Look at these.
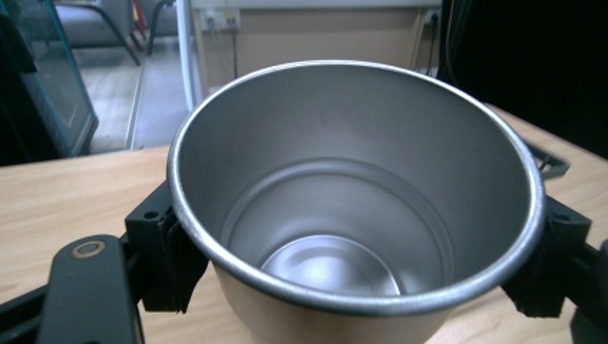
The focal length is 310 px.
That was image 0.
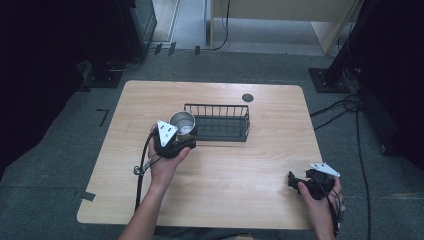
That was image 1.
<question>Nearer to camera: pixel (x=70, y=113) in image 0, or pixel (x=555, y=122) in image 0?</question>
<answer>pixel (x=555, y=122) in image 0</answer>
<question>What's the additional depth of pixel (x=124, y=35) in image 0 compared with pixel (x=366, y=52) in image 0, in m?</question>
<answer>0.96 meters</answer>
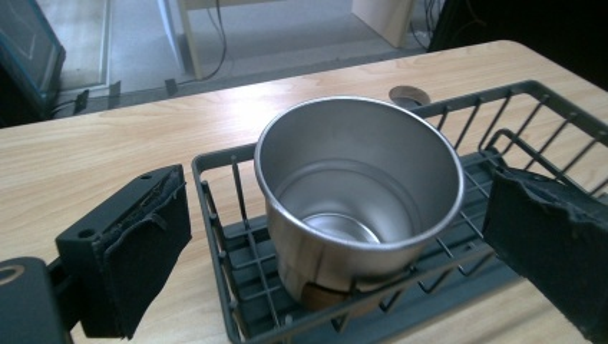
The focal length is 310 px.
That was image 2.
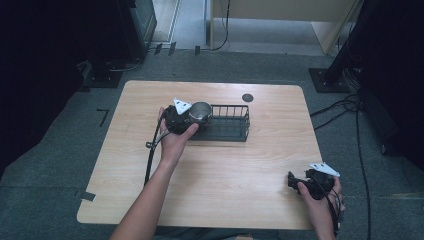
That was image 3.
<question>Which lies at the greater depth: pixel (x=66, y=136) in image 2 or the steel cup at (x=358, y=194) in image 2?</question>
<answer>pixel (x=66, y=136) in image 2</answer>
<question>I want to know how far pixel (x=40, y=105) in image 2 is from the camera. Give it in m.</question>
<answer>1.16 meters</answer>
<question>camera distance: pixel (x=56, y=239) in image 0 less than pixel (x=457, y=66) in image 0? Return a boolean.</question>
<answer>true</answer>
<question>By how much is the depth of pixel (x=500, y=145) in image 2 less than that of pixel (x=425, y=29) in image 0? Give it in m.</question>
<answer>1.43 meters</answer>
